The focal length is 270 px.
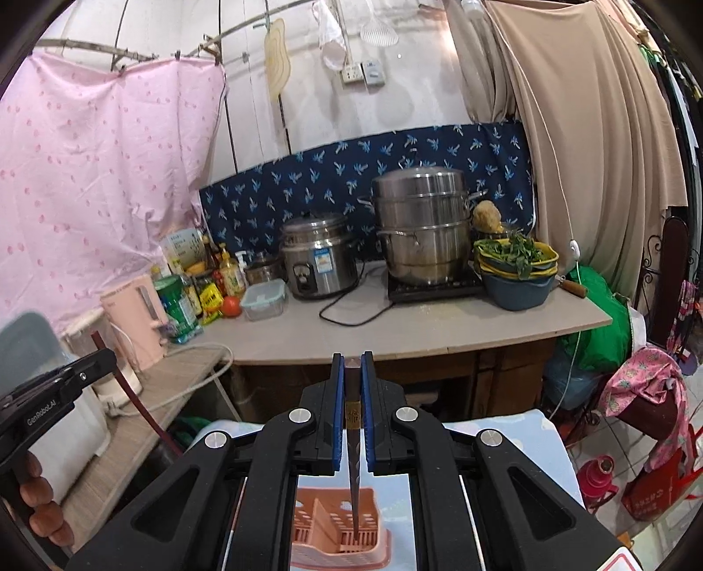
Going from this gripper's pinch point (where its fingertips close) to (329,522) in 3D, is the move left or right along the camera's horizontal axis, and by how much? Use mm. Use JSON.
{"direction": "left", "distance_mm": 28}

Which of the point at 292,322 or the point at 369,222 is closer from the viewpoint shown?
the point at 292,322

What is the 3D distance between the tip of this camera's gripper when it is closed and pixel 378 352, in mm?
477

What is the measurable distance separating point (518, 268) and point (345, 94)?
98.7 cm

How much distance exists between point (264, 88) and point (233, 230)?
2.326 feet

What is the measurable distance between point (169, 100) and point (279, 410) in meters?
1.311

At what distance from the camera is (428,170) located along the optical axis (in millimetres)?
636

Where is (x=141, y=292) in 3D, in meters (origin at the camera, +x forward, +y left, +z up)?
(0.588, 0.589, 0.007)

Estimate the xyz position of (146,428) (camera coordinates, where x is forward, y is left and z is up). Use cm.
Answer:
(38.4, 42.3, -27.1)

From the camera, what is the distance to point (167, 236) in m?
0.933

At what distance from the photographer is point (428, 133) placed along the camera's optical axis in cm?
87.7

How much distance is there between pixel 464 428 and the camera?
0.385m

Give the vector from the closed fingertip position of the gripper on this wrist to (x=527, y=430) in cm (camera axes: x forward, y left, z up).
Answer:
(21.0, -28.6, -18.6)

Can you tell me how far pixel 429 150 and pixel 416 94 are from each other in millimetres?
308

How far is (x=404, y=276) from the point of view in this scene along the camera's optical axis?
78.2 cm

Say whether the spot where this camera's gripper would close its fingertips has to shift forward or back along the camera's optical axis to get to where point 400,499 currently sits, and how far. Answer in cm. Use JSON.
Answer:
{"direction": "forward", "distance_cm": 16.5}

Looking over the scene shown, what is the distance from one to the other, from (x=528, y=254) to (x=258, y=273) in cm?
93.5

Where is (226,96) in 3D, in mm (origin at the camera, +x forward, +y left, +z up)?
(959, 617, 971)

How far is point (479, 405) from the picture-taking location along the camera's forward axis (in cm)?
80.1

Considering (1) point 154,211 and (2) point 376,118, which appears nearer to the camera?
(1) point 154,211

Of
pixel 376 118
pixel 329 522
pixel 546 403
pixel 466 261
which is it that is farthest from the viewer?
pixel 376 118

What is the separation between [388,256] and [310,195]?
0.464 metres

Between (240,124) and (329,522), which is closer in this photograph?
(329,522)

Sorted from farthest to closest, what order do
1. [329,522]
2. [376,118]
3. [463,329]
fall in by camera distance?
[376,118] → [463,329] → [329,522]

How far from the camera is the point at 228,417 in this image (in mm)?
724

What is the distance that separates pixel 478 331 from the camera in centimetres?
58.8

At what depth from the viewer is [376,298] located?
0.848 meters
